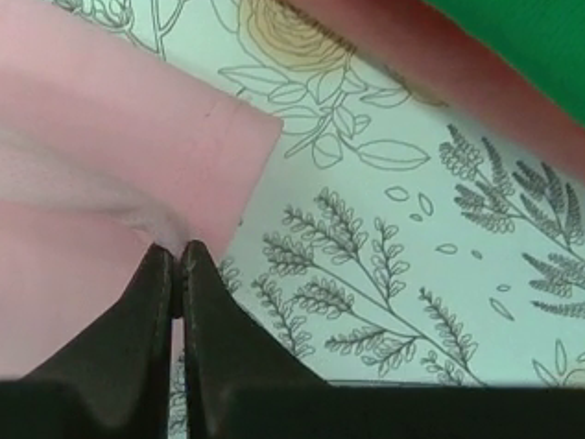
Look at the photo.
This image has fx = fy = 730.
I'd like the distance from the camera to pixel (290, 124). Answer in centimetres. Number only.
20.4
Need depth of pixel (198, 362) from the camera. Answer in centimetres. Number only.
8.8
Give me the range from the camera to pixel (144, 183). Answer in centimetres. Number only.
19.6
Camera-to-pixel (320, 100) range? Answer in centimetres. Number only.
20.5
